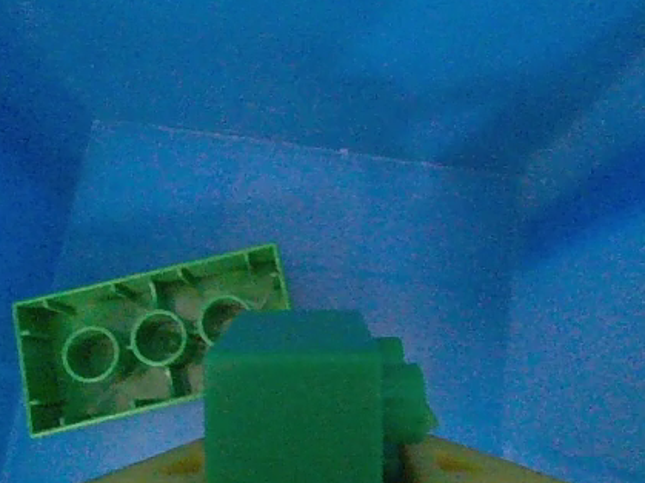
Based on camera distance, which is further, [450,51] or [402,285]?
[402,285]

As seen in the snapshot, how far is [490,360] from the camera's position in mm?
160

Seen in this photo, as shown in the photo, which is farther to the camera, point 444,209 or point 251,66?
point 444,209

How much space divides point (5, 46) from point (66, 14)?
1.6 centimetres

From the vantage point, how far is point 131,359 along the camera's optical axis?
0.148 metres

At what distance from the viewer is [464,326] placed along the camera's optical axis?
0.531ft

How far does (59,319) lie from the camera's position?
0.153 metres

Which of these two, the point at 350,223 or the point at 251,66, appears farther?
the point at 350,223

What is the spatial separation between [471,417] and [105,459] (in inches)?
3.73

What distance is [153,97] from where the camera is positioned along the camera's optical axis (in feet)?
0.512

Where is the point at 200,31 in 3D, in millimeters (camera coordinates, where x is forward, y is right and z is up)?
(122, -25, 43)

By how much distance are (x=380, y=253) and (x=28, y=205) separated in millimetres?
91

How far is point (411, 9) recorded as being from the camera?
0.106 meters

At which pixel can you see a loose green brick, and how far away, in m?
[153,336], 0.151 m

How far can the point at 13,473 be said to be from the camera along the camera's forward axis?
150mm

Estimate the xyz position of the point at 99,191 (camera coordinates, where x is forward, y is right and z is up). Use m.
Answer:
(0.169, -0.063, 0.014)

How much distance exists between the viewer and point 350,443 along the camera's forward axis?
0.062 metres

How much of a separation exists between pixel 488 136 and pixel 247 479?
0.112 meters
